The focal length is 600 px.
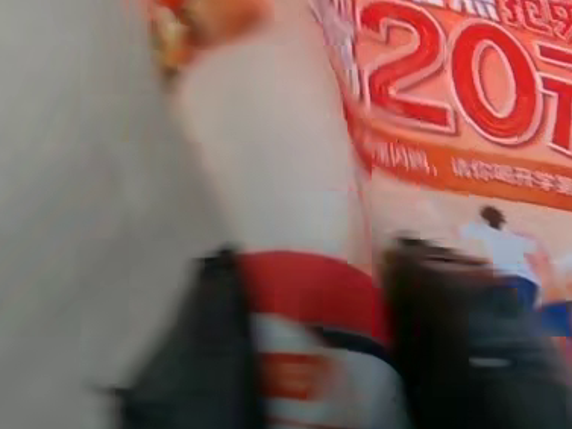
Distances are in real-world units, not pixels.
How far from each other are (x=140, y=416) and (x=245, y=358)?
12 mm

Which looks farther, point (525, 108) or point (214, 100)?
point (525, 108)

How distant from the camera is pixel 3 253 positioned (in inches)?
4.01

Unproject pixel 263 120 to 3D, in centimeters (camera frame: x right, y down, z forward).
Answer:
(-0.3, -1.4, 8.8)

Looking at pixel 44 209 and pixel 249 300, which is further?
pixel 44 209

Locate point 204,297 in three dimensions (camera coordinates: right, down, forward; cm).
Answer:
(-1.0, 1.0, 7.3)

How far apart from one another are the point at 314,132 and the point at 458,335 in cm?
3.7

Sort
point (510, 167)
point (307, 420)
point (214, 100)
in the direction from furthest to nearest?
point (510, 167) > point (214, 100) > point (307, 420)

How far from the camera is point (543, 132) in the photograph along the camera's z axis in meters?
0.125

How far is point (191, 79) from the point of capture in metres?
0.093

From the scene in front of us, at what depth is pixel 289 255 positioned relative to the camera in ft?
0.255

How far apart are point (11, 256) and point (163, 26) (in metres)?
0.047

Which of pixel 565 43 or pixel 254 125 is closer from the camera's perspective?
pixel 254 125

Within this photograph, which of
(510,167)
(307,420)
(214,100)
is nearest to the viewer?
(307,420)

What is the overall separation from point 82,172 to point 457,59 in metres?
0.079

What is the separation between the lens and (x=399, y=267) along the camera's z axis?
0.267 ft

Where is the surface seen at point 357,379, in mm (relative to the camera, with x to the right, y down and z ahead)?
(9, 20, 72)

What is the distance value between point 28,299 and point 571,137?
11.1 cm

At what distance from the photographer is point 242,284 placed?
7.5cm

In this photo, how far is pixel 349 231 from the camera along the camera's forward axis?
82 mm

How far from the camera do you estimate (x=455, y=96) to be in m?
0.123

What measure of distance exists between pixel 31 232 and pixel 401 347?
6.7 centimetres

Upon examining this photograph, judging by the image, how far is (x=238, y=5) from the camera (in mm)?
96
